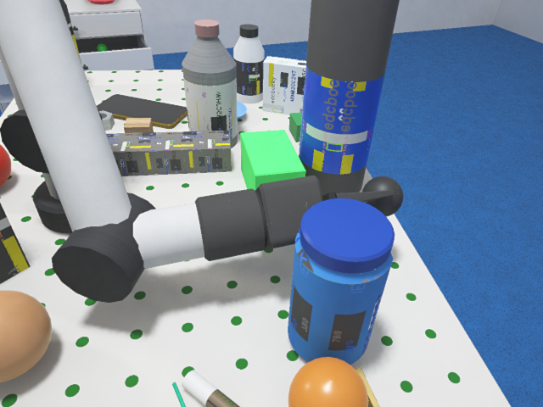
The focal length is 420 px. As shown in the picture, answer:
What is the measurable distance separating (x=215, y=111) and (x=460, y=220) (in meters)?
1.24

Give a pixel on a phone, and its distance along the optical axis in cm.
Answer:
[144, 108], 68.5 cm

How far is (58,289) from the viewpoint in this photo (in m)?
0.41

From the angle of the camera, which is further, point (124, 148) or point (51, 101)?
point (124, 148)

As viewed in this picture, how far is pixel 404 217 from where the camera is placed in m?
1.53

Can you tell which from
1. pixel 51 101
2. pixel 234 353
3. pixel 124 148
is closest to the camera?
pixel 51 101

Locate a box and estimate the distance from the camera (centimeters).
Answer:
(283, 85), 67.7 centimeters

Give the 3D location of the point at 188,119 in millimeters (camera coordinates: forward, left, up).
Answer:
(592, 114, 117)

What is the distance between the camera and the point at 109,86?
765mm

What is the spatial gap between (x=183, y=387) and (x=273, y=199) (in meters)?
0.16

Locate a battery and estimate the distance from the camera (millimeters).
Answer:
(205, 391), 315 millimeters

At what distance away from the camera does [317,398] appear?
27.2 cm

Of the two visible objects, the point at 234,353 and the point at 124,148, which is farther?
the point at 124,148

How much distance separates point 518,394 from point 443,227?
621 millimetres

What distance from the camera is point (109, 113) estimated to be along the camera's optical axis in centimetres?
65.0

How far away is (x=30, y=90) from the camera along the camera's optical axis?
0.31m

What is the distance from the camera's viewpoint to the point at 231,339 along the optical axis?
36.6 centimetres

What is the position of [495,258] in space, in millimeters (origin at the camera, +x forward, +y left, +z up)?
(1371, -757, -185)

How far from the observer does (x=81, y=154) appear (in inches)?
12.48

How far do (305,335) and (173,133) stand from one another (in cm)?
34.8
